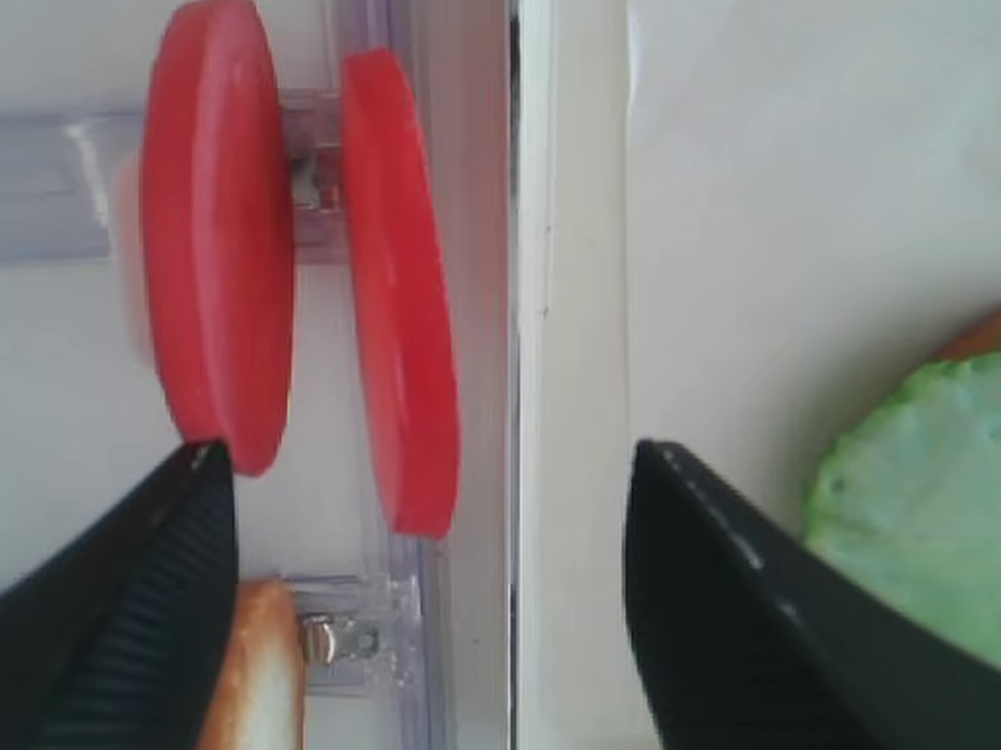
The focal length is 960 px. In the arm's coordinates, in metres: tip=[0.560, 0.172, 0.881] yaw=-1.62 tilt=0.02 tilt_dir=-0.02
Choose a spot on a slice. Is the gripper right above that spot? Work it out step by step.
Slice: at (925, 499)
Going straight down, the gripper lands at: (428, 424)
Error right in the picture ≈ 0.111 m
Error up in the picture ≈ -0.056 m
Picture right, in the arm's axes = (cos(yaw), sin(yaw)) = (cos(-1.62), sin(-1.62)) = (-0.049, -0.999)
Picture up, in the arm's axes = (-sin(yaw), cos(yaw)) = (0.999, -0.049)
Move = error right × picture right + error up × picture up = 0.111 × (-0.049, -0.999) + (-0.056) × (0.999, -0.049) = (-0.061, -0.108) m
New position = tip + move = (0.560, 0.172) + (-0.061, -0.108) = (0.499, 0.064) m
Distance to move = √((-0.061)² + (-0.108)²) = 0.124 m
Lined up (within 0.02 m)? 0.124 ≥ 0.02, so no
